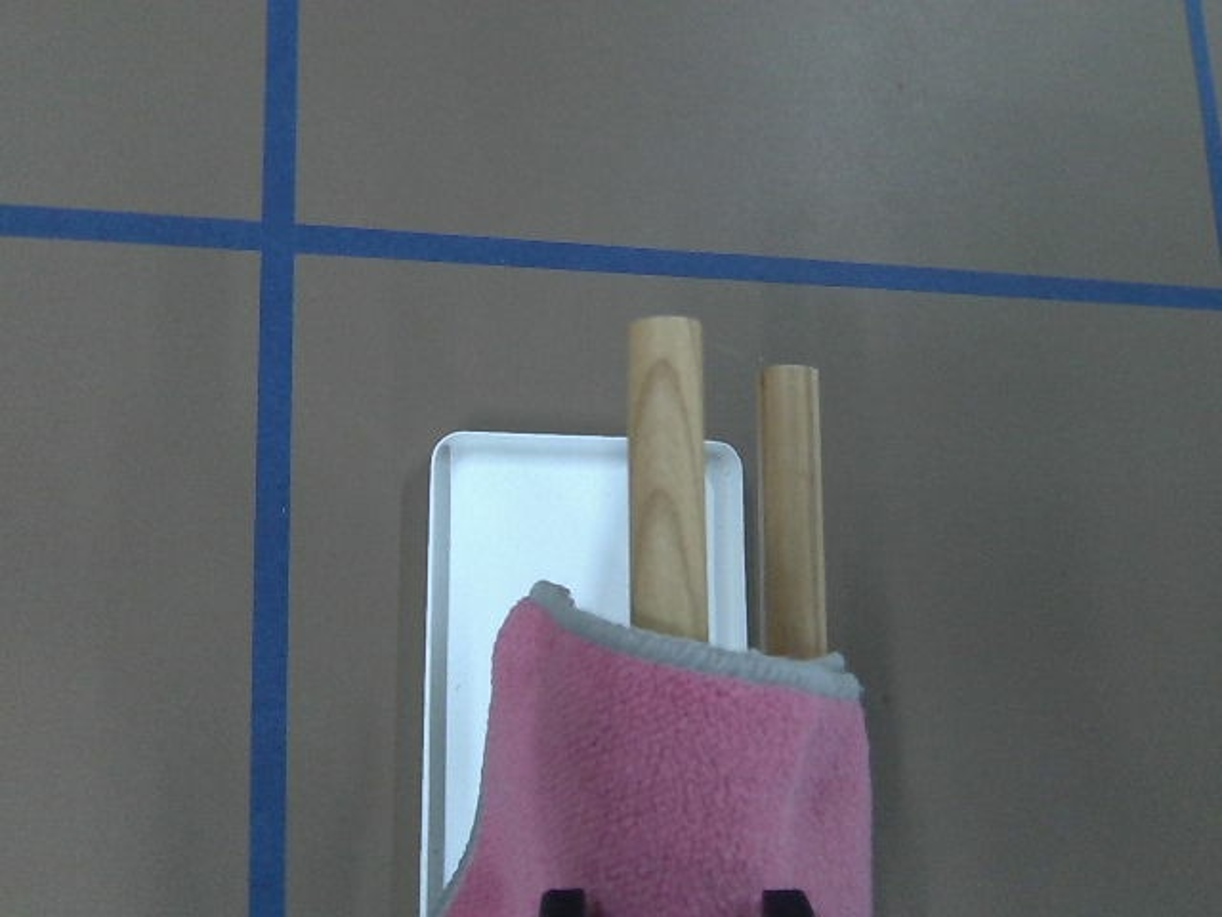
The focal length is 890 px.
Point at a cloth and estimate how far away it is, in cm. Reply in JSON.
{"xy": [673, 778], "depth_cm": 14.8}
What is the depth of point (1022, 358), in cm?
35.7
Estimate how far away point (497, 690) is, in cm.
17.4
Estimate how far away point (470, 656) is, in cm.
28.3
